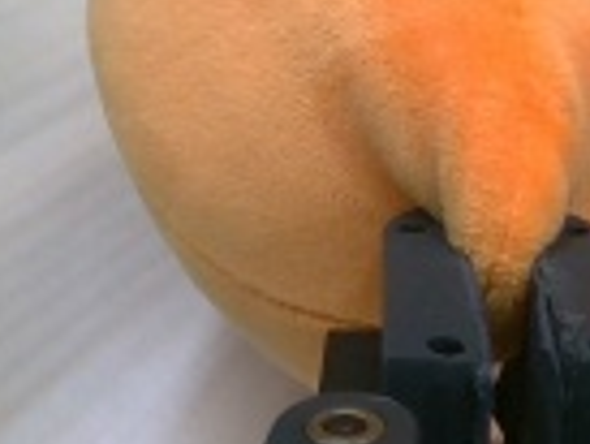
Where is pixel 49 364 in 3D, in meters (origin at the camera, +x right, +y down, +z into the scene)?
(-0.049, 0.029, 0.195)

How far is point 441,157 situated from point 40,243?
5.53 inches

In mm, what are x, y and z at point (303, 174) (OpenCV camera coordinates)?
(1, -5, 108)

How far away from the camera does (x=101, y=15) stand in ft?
0.401

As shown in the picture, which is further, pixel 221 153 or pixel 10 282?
pixel 10 282

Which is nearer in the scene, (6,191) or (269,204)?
(269,204)

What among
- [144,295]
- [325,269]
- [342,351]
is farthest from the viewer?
[144,295]

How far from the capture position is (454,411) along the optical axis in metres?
0.078

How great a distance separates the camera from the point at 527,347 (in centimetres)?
9.0

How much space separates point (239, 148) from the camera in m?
0.111

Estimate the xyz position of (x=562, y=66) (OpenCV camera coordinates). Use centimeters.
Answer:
(2.8, -1.6, 9.6)

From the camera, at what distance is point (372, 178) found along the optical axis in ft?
0.352

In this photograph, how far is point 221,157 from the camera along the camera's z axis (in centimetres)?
11.3

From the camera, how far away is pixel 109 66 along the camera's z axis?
0.401 feet

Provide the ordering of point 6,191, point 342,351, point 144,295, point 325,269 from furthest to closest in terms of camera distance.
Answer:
point 6,191
point 144,295
point 325,269
point 342,351

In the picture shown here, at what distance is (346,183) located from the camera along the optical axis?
0.108 m

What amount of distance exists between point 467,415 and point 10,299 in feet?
0.486

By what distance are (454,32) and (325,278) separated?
1.35 inches

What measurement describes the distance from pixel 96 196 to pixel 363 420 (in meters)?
0.164

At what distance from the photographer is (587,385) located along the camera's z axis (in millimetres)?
76

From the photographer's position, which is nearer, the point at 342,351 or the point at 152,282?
the point at 342,351

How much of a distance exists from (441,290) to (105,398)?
0.381ft
